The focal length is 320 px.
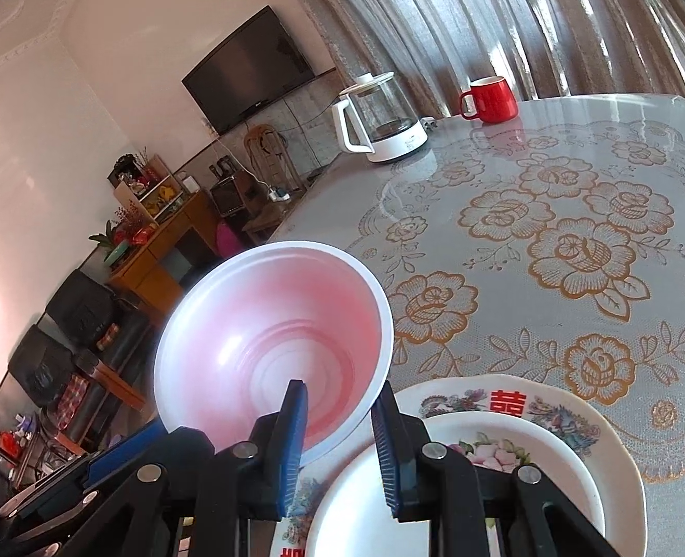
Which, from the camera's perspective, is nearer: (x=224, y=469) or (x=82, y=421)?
(x=224, y=469)

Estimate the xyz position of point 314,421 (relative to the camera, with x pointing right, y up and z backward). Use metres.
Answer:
(-0.013, -0.068, -0.142)

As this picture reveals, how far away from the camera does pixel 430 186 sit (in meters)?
0.442

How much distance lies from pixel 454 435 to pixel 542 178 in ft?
1.113

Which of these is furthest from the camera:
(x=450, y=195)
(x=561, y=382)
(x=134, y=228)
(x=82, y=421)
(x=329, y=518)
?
(x=134, y=228)

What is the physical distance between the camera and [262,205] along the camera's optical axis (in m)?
2.431

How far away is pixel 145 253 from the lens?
2248mm

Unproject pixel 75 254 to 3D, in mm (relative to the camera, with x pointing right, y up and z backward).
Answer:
(-2341, 269, -2074)

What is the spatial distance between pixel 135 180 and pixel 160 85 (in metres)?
0.971

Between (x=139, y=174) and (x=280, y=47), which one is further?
(x=139, y=174)

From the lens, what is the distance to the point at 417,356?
24.2cm

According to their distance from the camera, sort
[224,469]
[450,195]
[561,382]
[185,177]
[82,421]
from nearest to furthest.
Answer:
[224,469] < [561,382] < [450,195] < [82,421] < [185,177]

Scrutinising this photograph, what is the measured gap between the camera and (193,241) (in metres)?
2.783

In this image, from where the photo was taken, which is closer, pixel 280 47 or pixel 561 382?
pixel 561 382

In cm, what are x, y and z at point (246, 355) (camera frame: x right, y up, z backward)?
(-5.4, -4.2, -17.0)

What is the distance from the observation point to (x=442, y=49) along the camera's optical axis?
126.4 cm

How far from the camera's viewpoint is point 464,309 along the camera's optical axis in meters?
0.254

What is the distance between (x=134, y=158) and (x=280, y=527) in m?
3.292

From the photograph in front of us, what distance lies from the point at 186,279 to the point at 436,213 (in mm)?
2961

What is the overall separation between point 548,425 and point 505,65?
5.660 feet

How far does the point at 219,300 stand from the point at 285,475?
117mm

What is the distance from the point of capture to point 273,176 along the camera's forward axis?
2258 mm

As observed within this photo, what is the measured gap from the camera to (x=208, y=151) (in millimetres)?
2381
